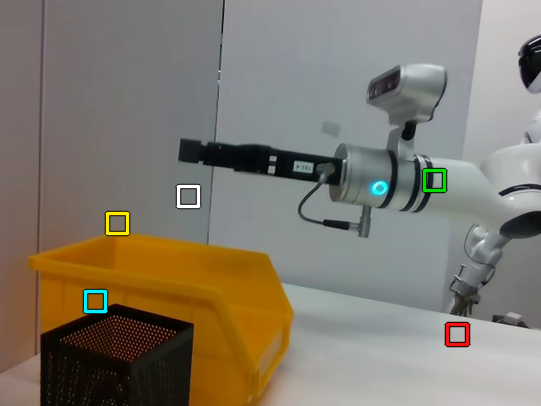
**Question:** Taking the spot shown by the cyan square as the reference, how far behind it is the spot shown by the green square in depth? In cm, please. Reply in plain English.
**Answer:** The camera's distance to the spot shown by the green square is greater than its distance to the spot shown by the cyan square by 7.3 centimetres.

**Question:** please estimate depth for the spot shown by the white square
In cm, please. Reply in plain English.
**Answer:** Looking through the camera, the spot shown by the white square is about 81.9 centimetres away.

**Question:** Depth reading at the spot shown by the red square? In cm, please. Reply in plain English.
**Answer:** Relative to the camera, the spot shown by the red square sits at a depth of 69.1 centimetres.

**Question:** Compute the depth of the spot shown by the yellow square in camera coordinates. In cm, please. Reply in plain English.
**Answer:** The distance between the lens and the spot shown by the yellow square is 64.6 centimetres.

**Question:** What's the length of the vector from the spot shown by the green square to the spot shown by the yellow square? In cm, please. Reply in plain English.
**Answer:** As the crow flies, the spot shown by the green square to the spot shown by the yellow square is 37.8 centimetres.

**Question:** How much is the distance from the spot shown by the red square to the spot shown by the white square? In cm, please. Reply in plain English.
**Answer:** The segment joining the spot shown by the red square and the spot shown by the white square has a length of 44.0 centimetres.

